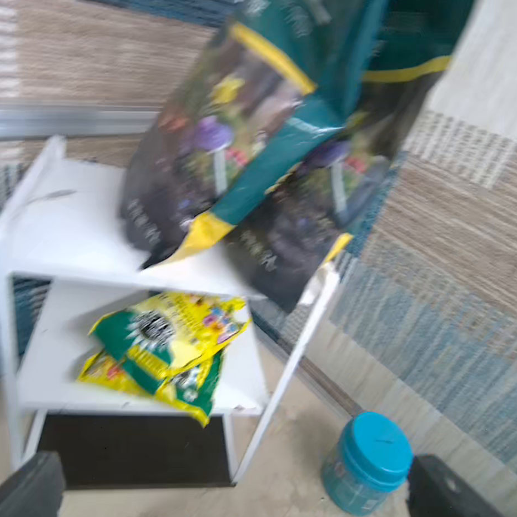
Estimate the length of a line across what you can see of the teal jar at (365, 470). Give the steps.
True size ≈ 14.2 cm
Endpoints: (344, 510), (392, 421)
Apparent size = sqrt((392 - 344)^2 + (510 - 421)^2) = 101 px
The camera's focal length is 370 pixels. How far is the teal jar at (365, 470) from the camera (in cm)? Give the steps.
Distance = focal length * true size / apparent size = 370 * 14.2 / 101 = 52.0 cm
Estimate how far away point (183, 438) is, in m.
0.585
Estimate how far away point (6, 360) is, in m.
0.340
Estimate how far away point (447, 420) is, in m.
0.629
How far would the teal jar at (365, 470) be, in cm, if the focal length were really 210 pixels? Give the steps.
Distance = focal length * true size / apparent size = 210 * 14.2 / 101 = 29.5 cm
